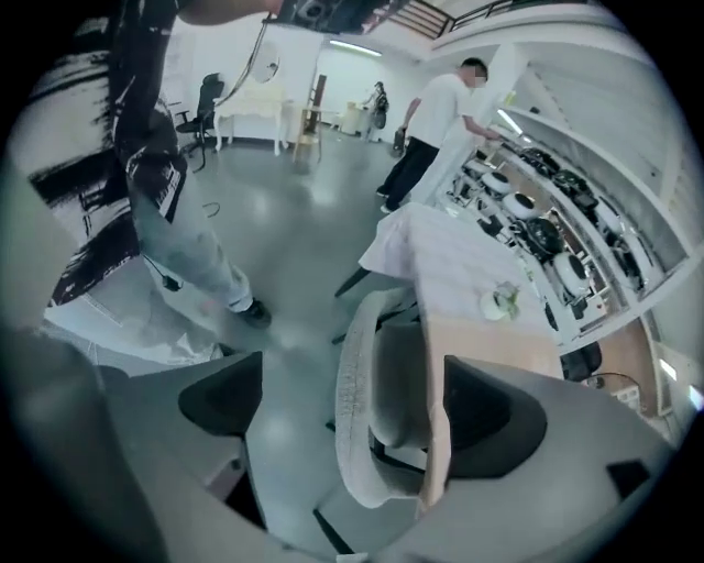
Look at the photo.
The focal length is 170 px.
Prompt: What's the depth to the surface at (218,283), in inches? Digits only.
Response: 18.5

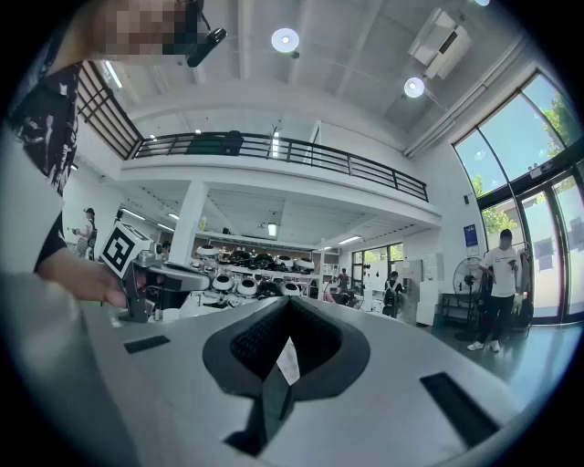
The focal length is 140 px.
Prompt: What's the depth to the surface at (402,236), in inches? Digits only.
Response: 152.5

